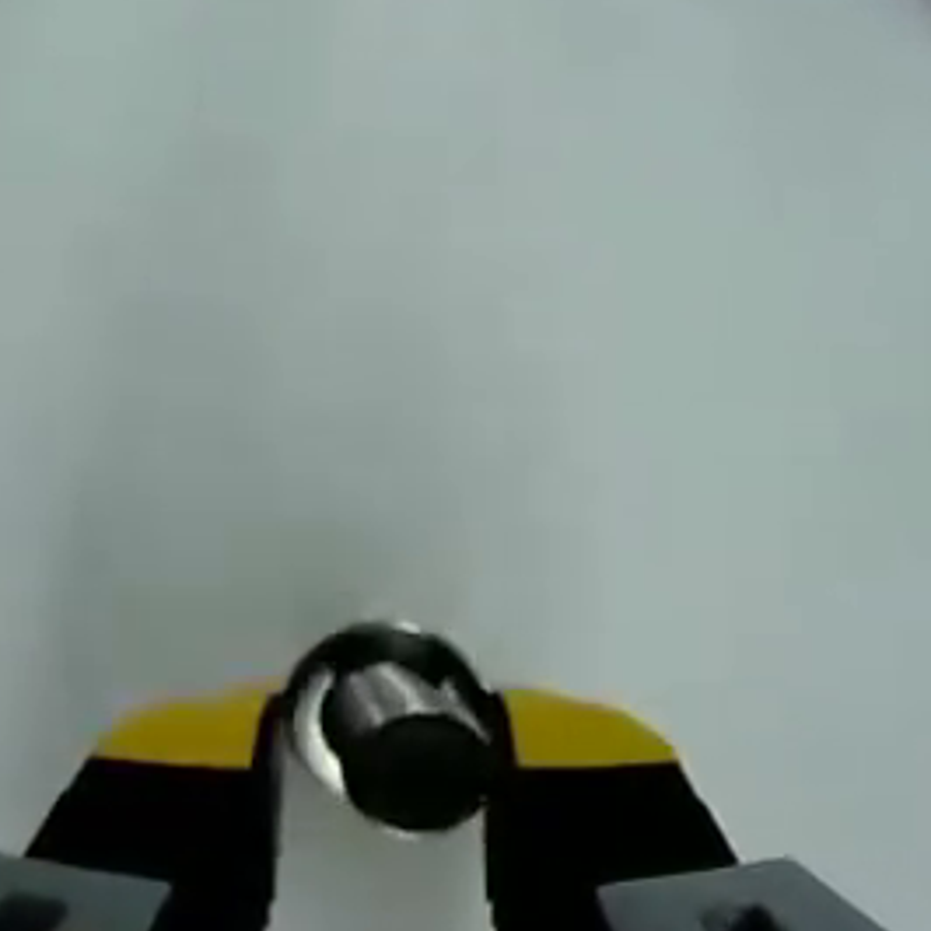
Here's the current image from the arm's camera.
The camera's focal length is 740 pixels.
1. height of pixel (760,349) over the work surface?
0.0 inches
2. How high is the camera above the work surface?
6.0 inches
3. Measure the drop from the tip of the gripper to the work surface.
0.6 inches
